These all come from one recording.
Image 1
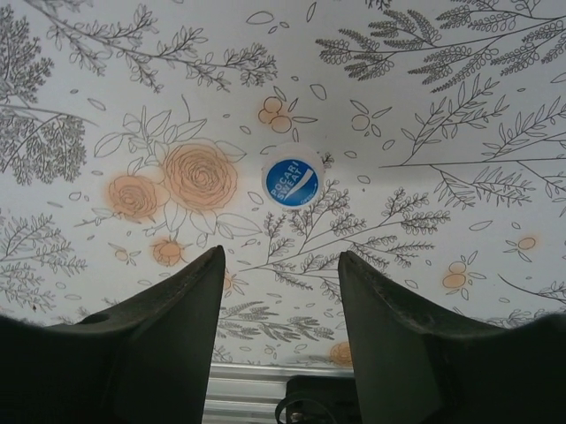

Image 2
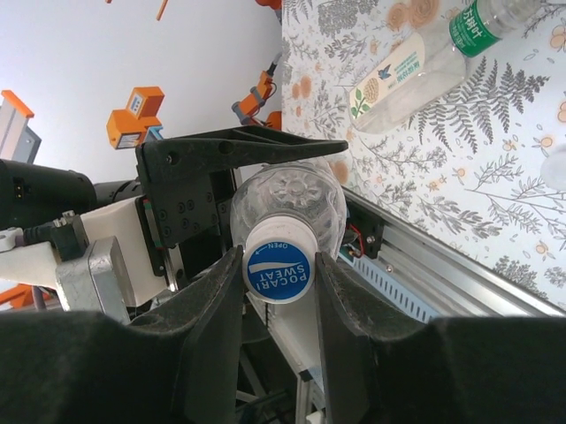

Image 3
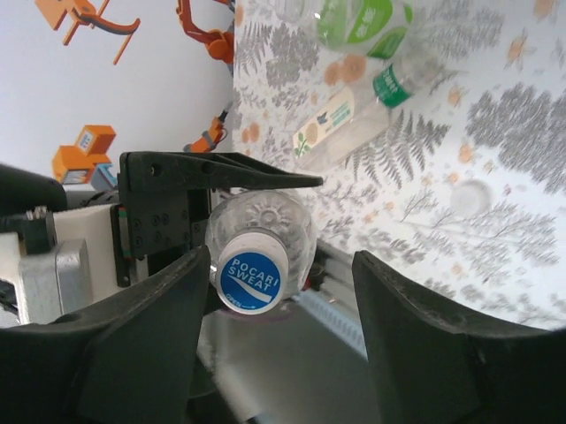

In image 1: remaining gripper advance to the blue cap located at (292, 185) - 1.3 inches
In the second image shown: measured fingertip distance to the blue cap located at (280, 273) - 0.5 inches
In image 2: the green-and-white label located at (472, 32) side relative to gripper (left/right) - right
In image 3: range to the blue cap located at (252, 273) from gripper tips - 0.7 inches
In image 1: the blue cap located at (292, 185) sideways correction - right by 0.2 inches
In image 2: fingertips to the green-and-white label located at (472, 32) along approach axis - 8.9 inches
